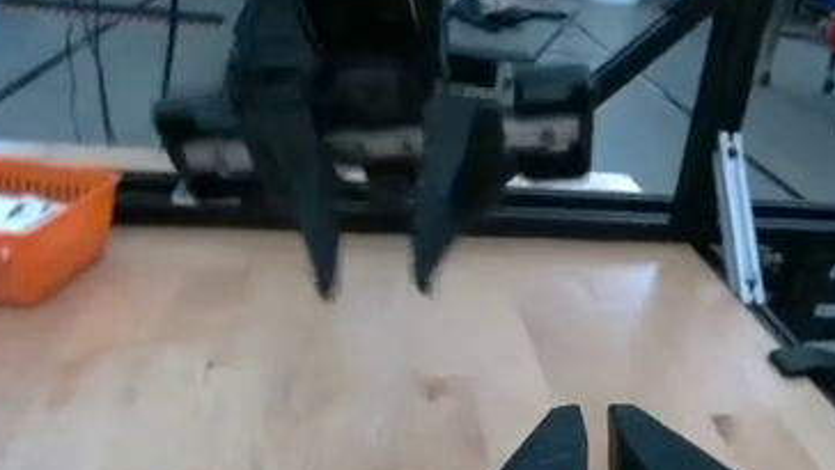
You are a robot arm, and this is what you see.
Question: In the direction the gripper is pointing, how far off is the orange basket at pixel [8, 269] (cm)? Number only.
Answer: 31.3

Question: Need to know: does aligning with the orange basket at pixel [8, 269] require a leftward move of the jaws?
Answer: yep

